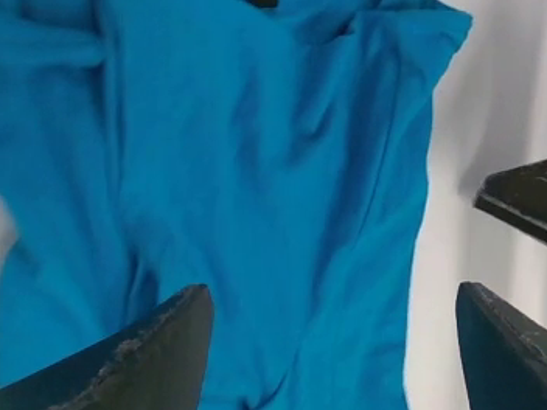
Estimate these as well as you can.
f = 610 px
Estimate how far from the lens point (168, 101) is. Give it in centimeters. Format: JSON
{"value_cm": 23.5}

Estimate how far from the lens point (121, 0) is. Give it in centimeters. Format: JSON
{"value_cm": 22.1}

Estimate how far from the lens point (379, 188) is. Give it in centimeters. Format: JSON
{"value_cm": 30.5}

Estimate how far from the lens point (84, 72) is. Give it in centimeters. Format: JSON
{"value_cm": 21.8}

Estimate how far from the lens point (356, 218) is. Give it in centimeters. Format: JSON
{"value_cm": 29.9}

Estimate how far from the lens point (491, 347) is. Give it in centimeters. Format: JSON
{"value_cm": 11.1}

